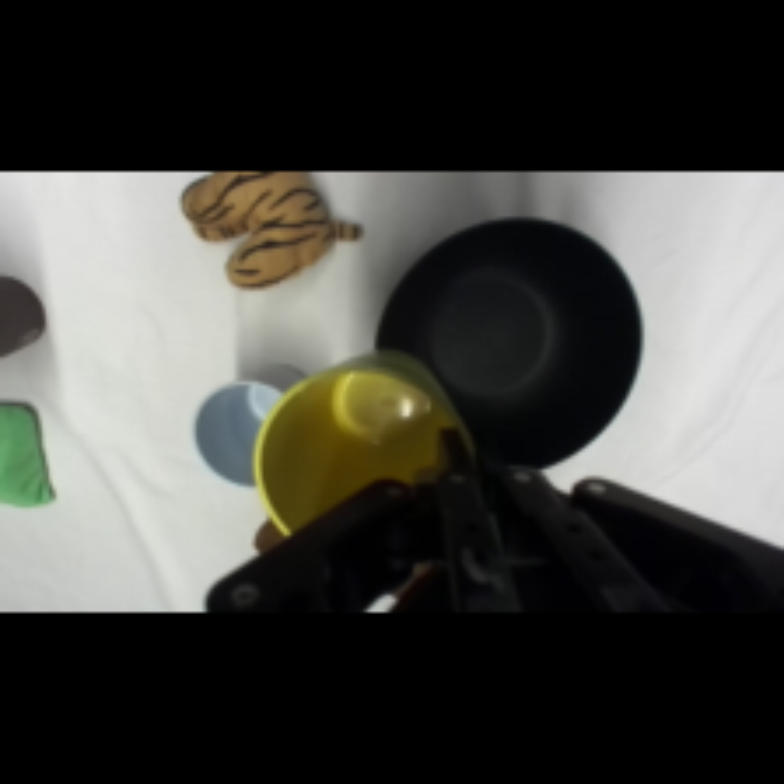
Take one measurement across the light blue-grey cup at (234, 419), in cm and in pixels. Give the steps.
Real size ≈ 7.2 cm
Opposite edges: (218, 474), (245, 384)
Size in the image = √((245 - 218)² + (474 - 384)²) = 94 px
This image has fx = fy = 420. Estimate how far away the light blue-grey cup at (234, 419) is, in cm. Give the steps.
Distance = focal length · real size / size in the image = 420 · 7.2 / 94 = 32.2 cm
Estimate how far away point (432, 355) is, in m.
0.337
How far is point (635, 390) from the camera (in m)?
0.350
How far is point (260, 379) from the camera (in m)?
0.286
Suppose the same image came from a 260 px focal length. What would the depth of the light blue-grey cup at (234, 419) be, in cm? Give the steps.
Distance = focal length · real size / size in the image = 260 · 7.2 / 94 = 19.9 cm
